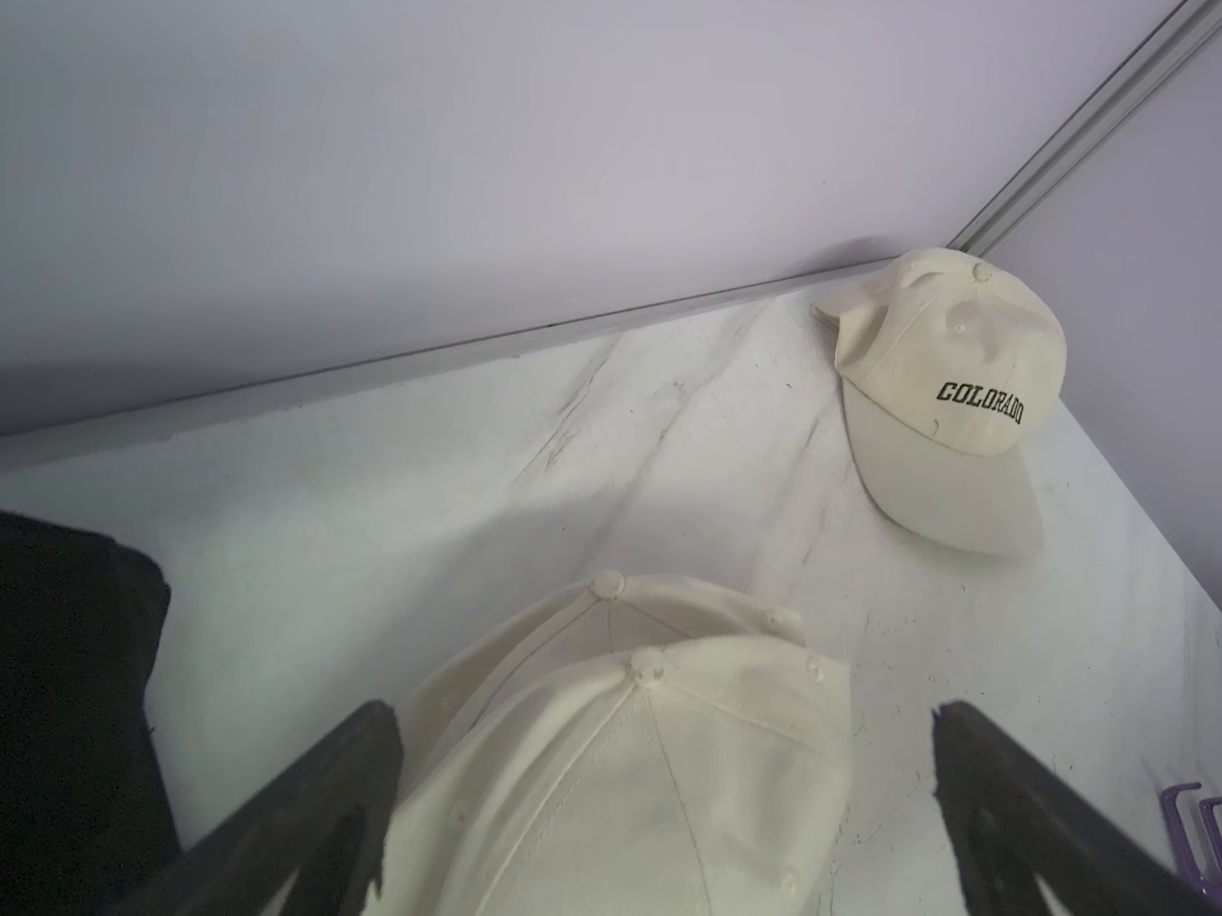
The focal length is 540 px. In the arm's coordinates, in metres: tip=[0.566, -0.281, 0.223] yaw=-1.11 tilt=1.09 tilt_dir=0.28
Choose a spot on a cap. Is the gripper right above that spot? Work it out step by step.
Cap: pixel (949, 349)
Going straight down, the gripper lands at: (572, 771)
Offset right in the image ≈ 0.254 m
Offset up in the image ≈ 0.253 m
Image right, in the arm's axes = (cos(yaw), sin(yaw)) = (cos(-1.11), sin(-1.11)) = (0.445, -0.896)
Image up, in the arm's axes = (-sin(yaw), cos(yaw)) = (0.896, 0.445)
Move = offset right × image right + offset up × image up = 0.254 × (0.445, -0.896) + 0.253 × (0.896, 0.445) = (0.340, -0.115) m
Goal = tip + move = (0.566, -0.281) + (0.340, -0.115) = (0.906, -0.396) m
Length of the move = √(0.340² + (-0.115)²) = 0.359 m
Lined up (within 0.02 m)? 0.359 ≥ 0.02, so no
